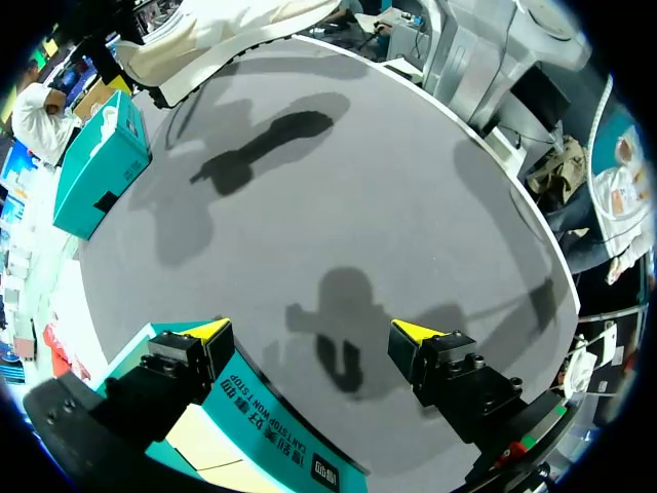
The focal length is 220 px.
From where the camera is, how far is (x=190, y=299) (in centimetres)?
28.9

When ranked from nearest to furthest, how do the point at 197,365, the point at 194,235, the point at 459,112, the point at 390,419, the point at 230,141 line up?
the point at 197,365
the point at 390,419
the point at 194,235
the point at 230,141
the point at 459,112

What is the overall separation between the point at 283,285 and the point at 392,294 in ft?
0.494

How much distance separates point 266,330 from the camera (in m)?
0.276

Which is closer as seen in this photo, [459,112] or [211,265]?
[211,265]

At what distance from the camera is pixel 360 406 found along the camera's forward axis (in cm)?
24.3

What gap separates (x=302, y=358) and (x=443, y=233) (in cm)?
28.1

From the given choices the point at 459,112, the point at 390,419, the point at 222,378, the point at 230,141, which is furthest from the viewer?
the point at 459,112

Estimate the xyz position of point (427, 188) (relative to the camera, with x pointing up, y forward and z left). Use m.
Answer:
(0.096, 0.325, -0.178)

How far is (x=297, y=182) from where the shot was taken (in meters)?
0.333

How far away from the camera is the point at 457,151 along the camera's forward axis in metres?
0.349

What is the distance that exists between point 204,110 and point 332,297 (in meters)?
0.515

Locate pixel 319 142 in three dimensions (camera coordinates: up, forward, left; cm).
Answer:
(18.3, 35.4, 0.3)

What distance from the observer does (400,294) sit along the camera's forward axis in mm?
284

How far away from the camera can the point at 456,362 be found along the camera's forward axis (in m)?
0.064

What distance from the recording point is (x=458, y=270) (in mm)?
288

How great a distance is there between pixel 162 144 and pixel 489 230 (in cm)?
72.5

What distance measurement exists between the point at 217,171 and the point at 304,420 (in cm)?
43.5

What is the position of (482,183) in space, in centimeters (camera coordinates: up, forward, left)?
(12.4, 32.9, -31.9)

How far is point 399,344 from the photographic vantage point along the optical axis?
9.8 cm

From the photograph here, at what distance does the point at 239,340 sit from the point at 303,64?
65.5 centimetres

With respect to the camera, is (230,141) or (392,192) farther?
(230,141)

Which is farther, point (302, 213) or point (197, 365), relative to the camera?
point (302, 213)
